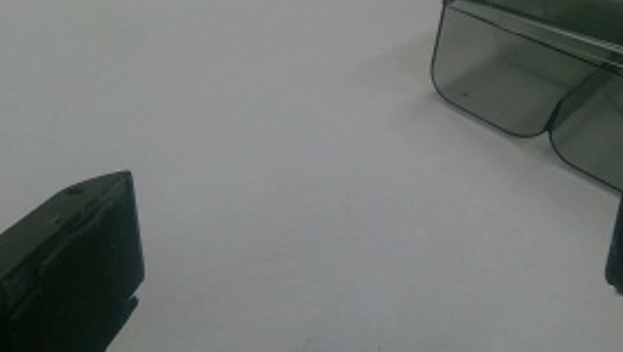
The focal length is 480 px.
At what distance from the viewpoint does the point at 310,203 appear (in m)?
0.177

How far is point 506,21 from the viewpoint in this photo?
0.606 feet

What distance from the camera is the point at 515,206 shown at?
0.598 ft

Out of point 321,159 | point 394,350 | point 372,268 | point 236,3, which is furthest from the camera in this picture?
point 236,3

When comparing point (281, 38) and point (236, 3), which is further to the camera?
point (236, 3)

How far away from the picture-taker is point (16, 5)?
285mm

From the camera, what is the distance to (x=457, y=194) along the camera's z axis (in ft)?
0.607

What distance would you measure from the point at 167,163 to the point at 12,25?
15.3 cm

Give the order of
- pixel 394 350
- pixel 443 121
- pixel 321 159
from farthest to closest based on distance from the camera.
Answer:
pixel 443 121
pixel 321 159
pixel 394 350

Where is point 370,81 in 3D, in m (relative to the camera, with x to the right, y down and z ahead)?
(0.030, -0.048, 0.244)

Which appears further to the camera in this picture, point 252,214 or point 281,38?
point 281,38

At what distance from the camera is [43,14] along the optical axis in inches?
11.00

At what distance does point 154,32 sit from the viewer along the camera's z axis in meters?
0.271

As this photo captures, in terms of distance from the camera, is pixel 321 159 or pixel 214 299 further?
pixel 321 159

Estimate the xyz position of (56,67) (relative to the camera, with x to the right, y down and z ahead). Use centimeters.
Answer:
(-12.4, -5.3, 23.7)

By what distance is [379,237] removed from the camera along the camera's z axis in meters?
0.167

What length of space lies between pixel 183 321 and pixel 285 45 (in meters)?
0.173

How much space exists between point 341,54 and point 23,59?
0.527ft

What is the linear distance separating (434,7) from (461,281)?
223 mm

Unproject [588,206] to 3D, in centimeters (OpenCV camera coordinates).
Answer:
(10.7, 1.2, 18.4)

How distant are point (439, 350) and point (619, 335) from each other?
0.189 ft

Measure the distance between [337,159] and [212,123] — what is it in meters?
0.057

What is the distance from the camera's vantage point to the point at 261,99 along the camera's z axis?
8.95 inches
